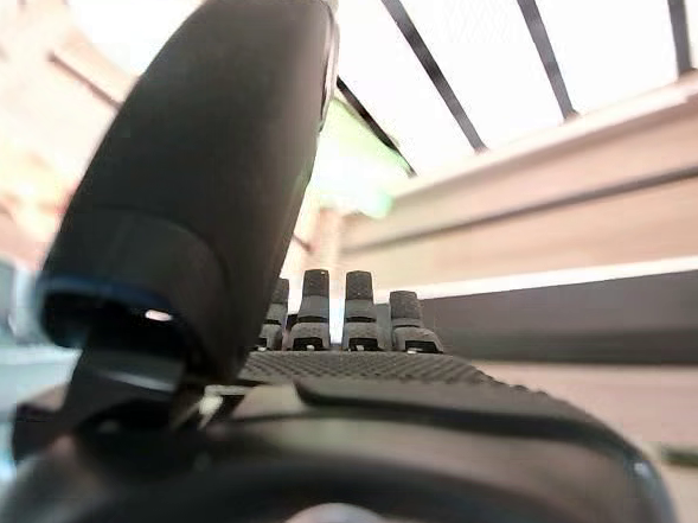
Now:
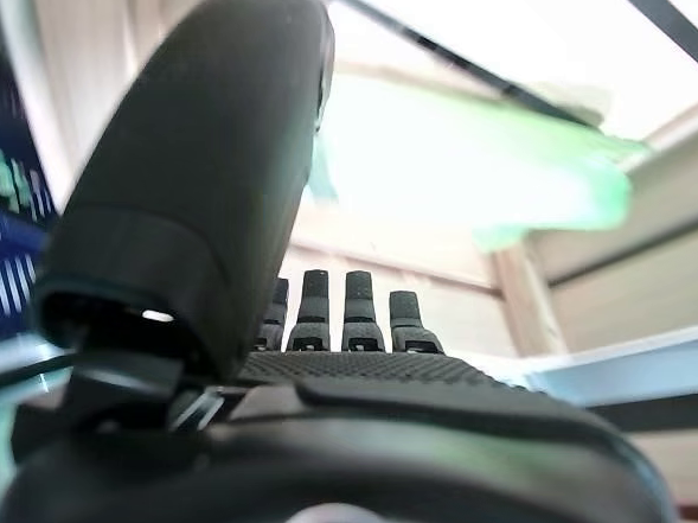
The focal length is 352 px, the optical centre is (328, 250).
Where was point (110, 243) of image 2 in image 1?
on the gripper
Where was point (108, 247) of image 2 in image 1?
on the gripper
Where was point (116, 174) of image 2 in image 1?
on the gripper
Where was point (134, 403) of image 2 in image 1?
on the gripper
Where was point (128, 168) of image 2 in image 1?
on the gripper
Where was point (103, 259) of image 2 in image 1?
on the gripper
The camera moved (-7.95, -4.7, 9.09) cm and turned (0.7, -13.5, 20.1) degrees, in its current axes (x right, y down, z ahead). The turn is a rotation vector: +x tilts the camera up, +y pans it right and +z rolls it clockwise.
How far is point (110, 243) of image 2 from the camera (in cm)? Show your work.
Same point in image 1: it moves with the camera, so can't triangulate
Depth by eye ~ 4.8 cm
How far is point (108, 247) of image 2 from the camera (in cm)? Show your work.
Same point in image 1: it moves with the camera, so can't triangulate
Depth by eye ~ 4.8 cm
